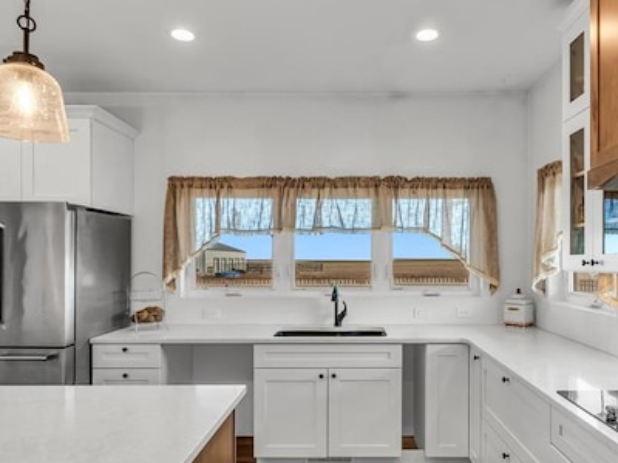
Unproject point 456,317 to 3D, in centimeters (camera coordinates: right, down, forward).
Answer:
(114, 66, 369)

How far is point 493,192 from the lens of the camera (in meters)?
3.67

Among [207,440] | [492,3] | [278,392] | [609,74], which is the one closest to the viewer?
[207,440]

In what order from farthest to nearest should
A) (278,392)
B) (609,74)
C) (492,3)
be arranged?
(278,392)
(492,3)
(609,74)

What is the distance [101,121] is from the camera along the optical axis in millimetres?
3464

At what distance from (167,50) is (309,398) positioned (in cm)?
231

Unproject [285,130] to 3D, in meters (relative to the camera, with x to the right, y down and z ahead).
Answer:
(-0.17, -0.76, 3.88)

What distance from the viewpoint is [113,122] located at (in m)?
3.62

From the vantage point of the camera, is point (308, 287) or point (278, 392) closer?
point (278, 392)

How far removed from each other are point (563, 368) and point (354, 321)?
184 centimetres

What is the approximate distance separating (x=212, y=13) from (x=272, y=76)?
909 millimetres

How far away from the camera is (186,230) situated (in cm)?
384

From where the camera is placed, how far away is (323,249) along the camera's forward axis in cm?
386

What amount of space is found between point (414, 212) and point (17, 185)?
2.65 m

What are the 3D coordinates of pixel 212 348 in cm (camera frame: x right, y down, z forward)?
(-72, 89, 382)

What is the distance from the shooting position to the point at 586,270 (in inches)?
79.9

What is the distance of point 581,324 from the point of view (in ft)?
8.87

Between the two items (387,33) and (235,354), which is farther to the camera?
(235,354)

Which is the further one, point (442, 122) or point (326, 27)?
point (442, 122)

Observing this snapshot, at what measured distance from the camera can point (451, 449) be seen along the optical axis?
304cm

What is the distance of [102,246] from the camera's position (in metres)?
3.50

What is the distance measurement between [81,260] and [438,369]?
7.71 ft

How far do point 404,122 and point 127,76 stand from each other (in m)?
1.98
